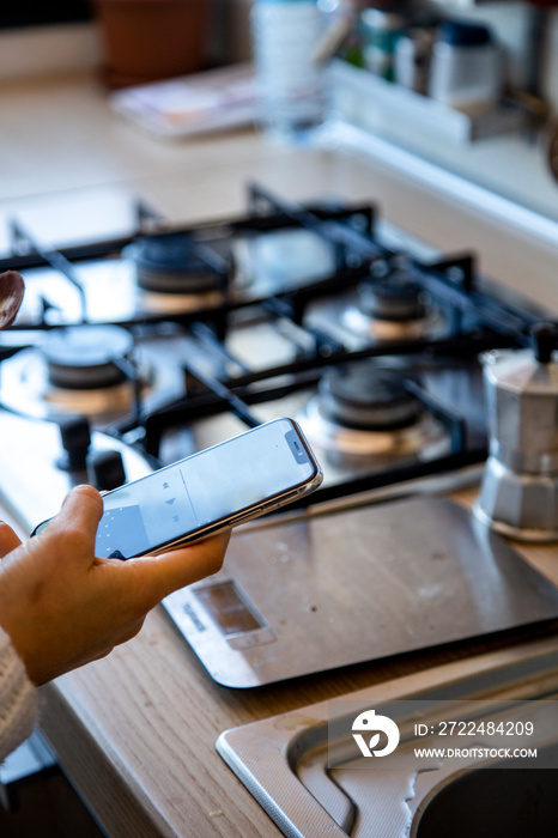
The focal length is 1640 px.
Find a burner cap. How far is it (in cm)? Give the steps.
Position in the image: (368, 398)
Opposite edges: (320, 388), (422, 410)
Apparent span = √((422 - 320)² + (410 - 388)²) = 104 px
Physical span ≈ 7.2 cm
Depth = focal length × physical span / apparent span = 1640 × 7.2 / 104 = 113.5 cm
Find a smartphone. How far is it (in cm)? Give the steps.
Position in the image: (207, 492)
Opposite edges: (32, 533), (310, 449)
Apparent span = √((310 - 32)² + (533 - 449)²) = 290 px
Physical span ≈ 16.1 cm
Depth = focal length × physical span / apparent span = 1640 × 16.1 / 290 = 91.0 cm
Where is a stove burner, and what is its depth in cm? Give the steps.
Position in the image: (370, 420)
Opposite edges: (307, 405), (449, 442)
Apparent span = √((449 - 307)² + (442 - 405)²) = 147 px
Physical span ≈ 10.1 cm
Depth = focal length × physical span / apparent span = 1640 × 10.1 / 147 = 112.7 cm
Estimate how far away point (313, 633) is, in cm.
96.5
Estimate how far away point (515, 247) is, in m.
1.41
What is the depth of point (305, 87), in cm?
165.7
